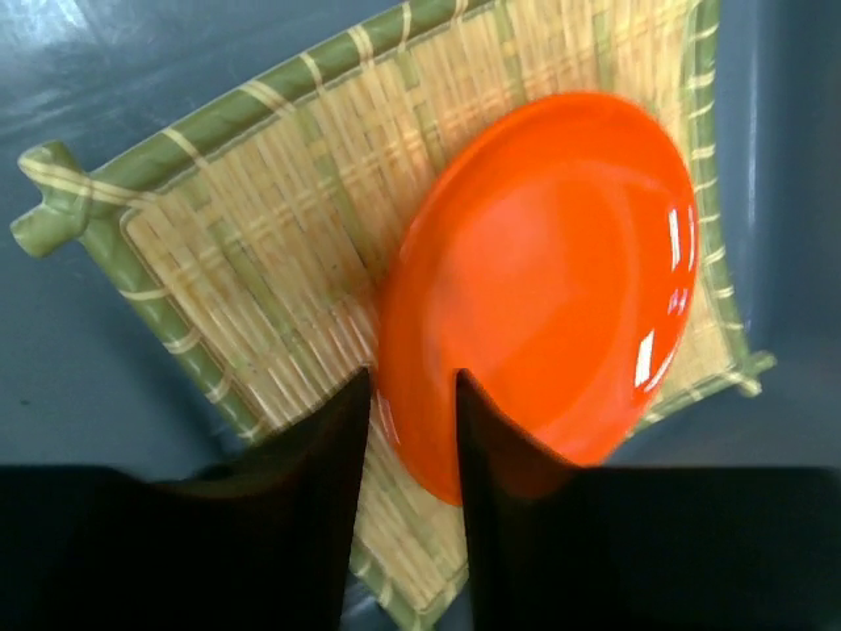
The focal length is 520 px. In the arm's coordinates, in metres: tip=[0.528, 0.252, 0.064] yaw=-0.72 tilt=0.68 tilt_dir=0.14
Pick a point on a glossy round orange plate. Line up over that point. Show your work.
Glossy round orange plate: pixel (542, 275)
Where the gripper would land: (389, 355)
Error right in the image ≈ 0.060 m
Error up in the image ≈ 0.018 m
Image right, in the arm's axes = (cos(yaw), sin(yaw)) = (cos(-0.72), sin(-0.72)) = (0.752, -0.659)
Image up, in the arm's axes = (-sin(yaw), cos(yaw)) = (0.659, 0.752)
Move = error right × image right + error up × image up = 0.060 × (0.752, -0.659) + 0.018 × (0.659, 0.752) = (0.057, -0.026) m
New position = tip + move = (0.528, 0.252) + (0.057, -0.026) = (0.585, 0.226) m
Length of the move = √(0.057² + (-0.026)²) = 0.063 m
Lined up before moving (within 0.02 m)? 0.063 ≥ 0.02, so no
